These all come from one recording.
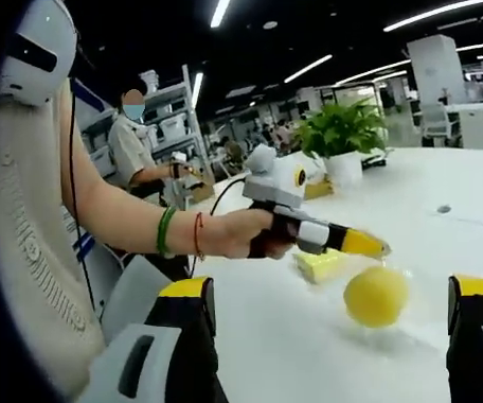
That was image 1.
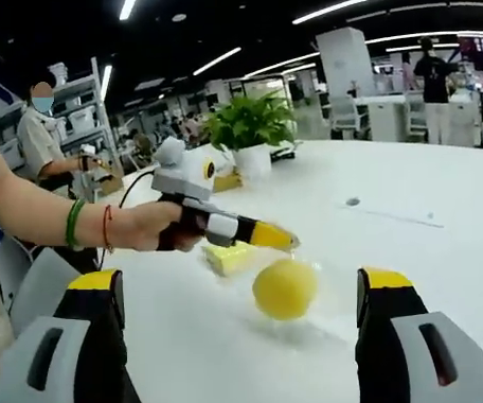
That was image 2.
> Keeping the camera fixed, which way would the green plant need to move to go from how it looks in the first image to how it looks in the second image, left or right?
left
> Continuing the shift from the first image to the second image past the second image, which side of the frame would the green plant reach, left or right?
left
